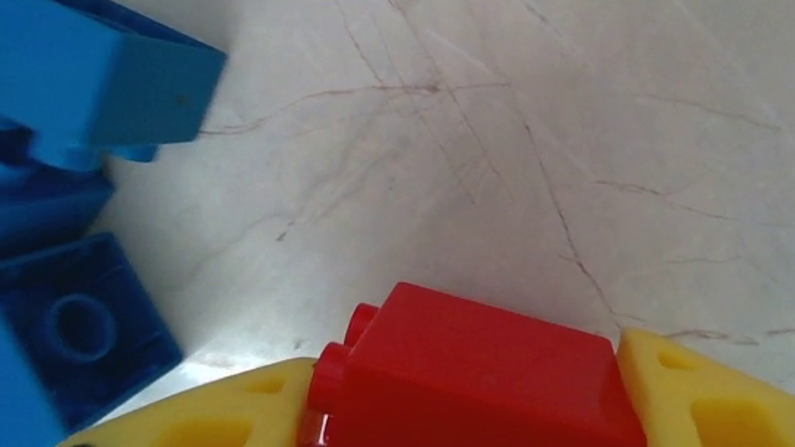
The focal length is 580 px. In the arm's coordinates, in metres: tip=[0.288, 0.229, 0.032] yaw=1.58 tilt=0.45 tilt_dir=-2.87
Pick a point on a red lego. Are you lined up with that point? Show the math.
Red lego: at (476, 403)
Going straight down, the gripper lands at: (457, 378)
Offset right in the image ≈ 0.005 m
Offset up in the image ≈ 0.008 m (measured parallel to the ground, though from here the point appears below the landing spot)
Image right, in the arm's axes = (cos(yaw), sin(yaw)) = (cos(1.58), sin(1.58)) = (-0.009, 1.000)
Image up, in the arm's axes = (-sin(yaw), cos(yaw)) = (-1.000, -0.009)
Move = offset right × image right + offset up × image up = 0.005 × (-0.009, 1.000) + 0.008 × (-1.000, -0.009) = (-0.008, 0.005) m
New position = tip + move = (0.288, 0.229) + (-0.008, 0.005) = (0.280, 0.234) m
Distance to move = √((-0.008)² + 0.005²) = 0.009 m
Lined up (within 0.02 m)? 0.009 < 0.02, so yes
